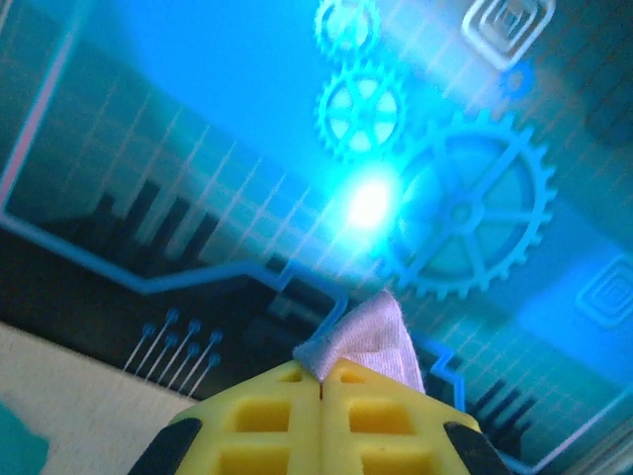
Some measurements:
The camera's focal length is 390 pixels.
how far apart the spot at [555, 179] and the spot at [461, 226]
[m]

0.149

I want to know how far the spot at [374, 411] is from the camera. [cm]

7.1

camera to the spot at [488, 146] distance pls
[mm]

523

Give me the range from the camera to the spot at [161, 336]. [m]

0.581

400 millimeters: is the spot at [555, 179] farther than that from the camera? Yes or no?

Yes.

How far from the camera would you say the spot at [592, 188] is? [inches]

22.1

